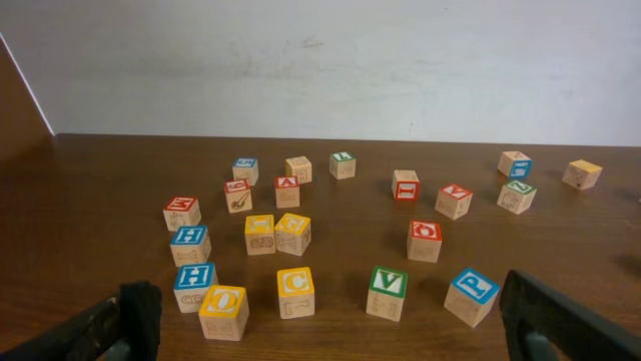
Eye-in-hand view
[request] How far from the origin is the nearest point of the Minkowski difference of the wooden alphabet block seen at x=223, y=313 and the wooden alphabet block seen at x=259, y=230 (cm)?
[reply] About 7.1 centimeters
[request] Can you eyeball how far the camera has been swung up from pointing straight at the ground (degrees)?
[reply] About 60°
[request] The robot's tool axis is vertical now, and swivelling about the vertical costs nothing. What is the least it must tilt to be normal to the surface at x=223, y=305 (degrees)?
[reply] About 1°
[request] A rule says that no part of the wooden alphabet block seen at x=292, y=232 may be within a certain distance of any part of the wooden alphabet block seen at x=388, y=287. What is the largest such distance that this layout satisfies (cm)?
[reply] About 8.4 centimeters
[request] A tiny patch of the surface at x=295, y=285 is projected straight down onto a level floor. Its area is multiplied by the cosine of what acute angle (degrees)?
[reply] About 2°
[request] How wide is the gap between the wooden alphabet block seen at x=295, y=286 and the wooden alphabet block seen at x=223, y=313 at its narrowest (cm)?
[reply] About 2.5 centimeters
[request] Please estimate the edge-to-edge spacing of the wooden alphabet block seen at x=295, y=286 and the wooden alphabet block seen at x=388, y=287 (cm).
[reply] About 4.6 centimeters
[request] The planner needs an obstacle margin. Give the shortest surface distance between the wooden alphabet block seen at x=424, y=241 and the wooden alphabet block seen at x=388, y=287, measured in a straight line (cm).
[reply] About 5.5 centimeters
